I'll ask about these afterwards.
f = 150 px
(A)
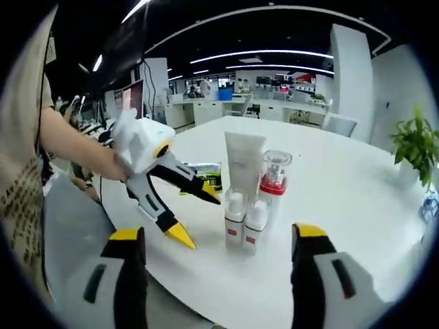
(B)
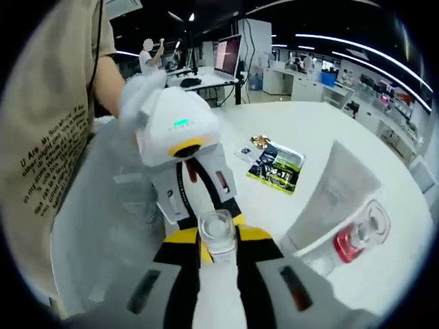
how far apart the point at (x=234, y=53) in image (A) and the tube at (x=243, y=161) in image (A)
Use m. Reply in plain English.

I get 5.3 m.

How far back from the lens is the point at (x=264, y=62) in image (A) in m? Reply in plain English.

It's about 4.4 m away.

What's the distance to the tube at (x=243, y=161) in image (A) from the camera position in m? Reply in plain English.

Looks like 0.2 m.

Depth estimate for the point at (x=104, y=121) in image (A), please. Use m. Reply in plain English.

Around 1.2 m.

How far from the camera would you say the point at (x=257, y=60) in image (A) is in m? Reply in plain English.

Roughly 4.2 m.

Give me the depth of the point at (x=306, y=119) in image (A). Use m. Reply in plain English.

Roughly 3.7 m.

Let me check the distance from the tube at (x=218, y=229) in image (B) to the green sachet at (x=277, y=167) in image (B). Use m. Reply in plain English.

Best guess: 0.3 m.

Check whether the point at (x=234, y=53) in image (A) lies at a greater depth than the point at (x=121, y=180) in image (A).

Yes.

